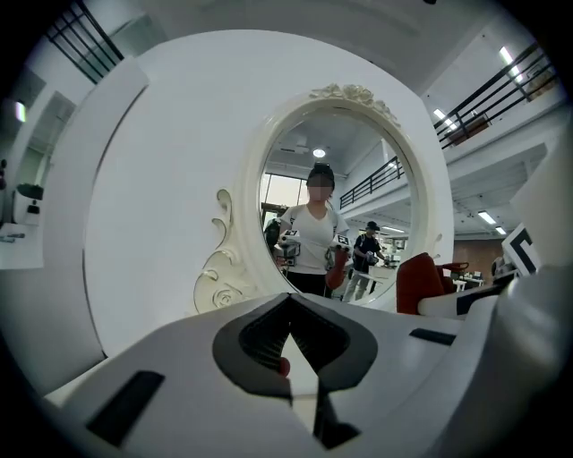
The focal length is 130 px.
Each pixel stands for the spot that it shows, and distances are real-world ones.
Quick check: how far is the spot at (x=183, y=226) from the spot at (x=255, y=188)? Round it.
7 inches
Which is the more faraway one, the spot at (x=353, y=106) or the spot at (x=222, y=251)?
the spot at (x=353, y=106)
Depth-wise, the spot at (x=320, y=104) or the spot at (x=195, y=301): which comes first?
the spot at (x=195, y=301)
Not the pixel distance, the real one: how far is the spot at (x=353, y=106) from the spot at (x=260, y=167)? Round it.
14 inches
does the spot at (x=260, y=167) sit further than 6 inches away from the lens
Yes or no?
yes
